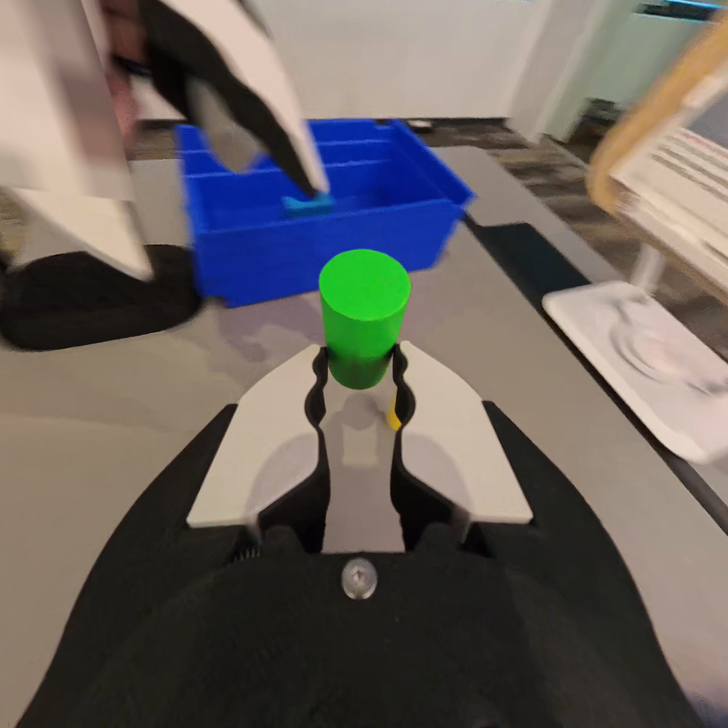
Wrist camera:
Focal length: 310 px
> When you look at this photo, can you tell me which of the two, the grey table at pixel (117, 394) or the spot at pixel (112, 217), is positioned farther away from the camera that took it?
The grey table at pixel (117, 394), by depth.
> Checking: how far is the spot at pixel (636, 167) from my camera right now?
27.6 cm from the camera.
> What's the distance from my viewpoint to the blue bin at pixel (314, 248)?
It's about 30.7 cm away.
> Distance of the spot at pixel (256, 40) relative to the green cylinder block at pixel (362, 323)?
11.4 cm
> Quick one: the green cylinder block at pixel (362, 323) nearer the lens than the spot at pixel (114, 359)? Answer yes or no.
Yes.
